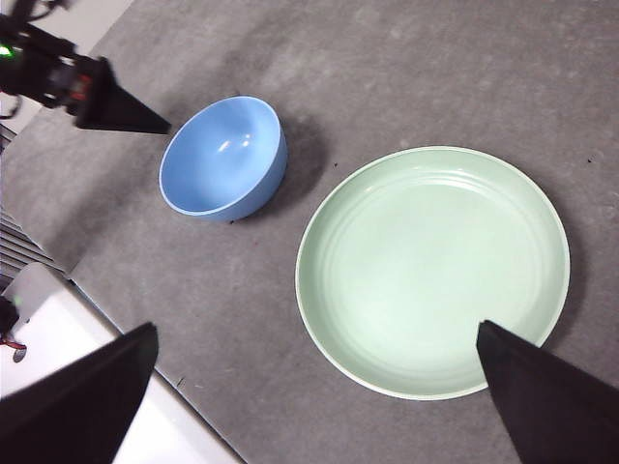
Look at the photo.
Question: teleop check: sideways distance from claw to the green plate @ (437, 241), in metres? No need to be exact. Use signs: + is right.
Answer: +0.09

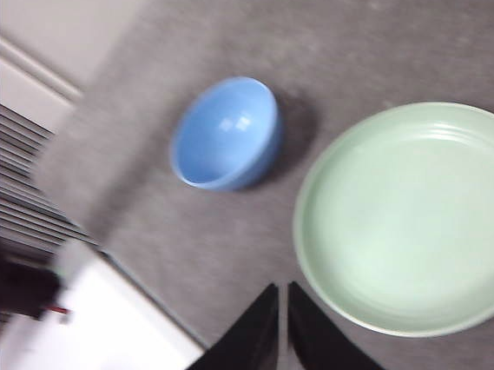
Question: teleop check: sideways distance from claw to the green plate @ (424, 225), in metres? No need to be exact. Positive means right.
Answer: +0.12

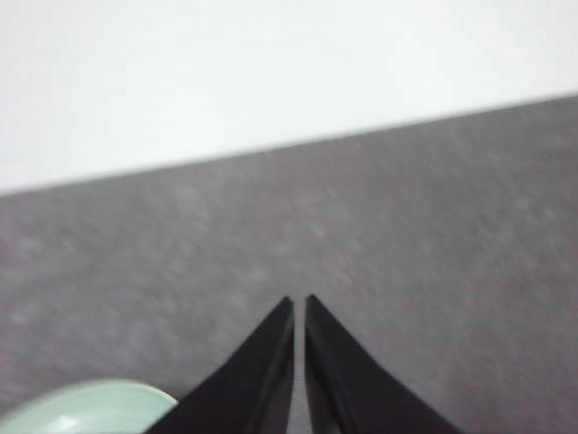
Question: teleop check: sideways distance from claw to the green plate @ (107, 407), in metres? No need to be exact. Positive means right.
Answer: -0.14

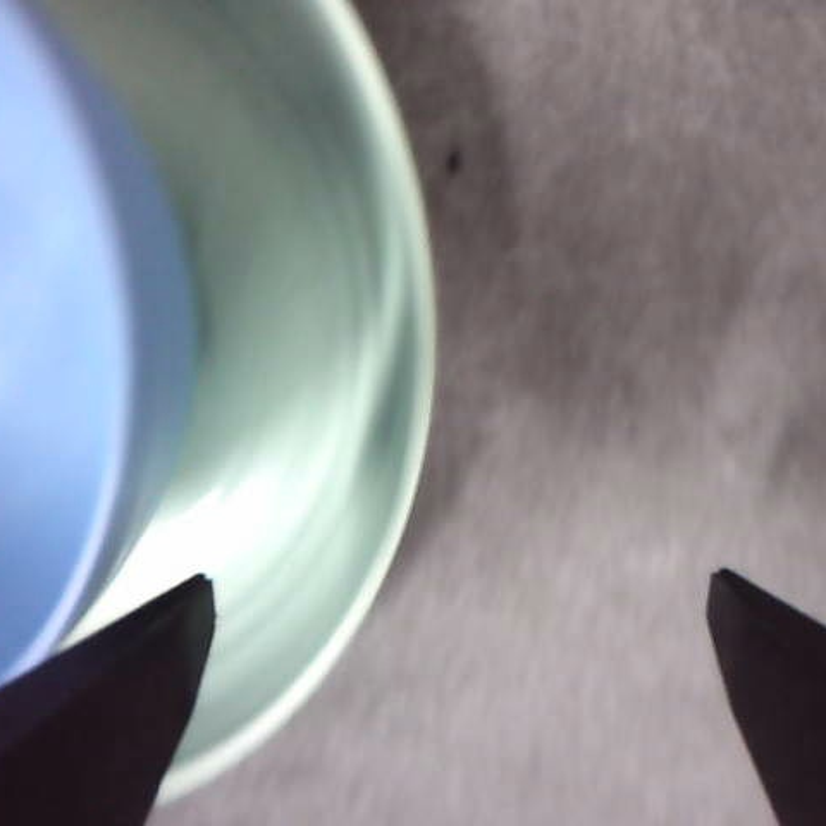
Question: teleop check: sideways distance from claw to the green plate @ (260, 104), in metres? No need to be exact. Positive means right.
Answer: -0.04

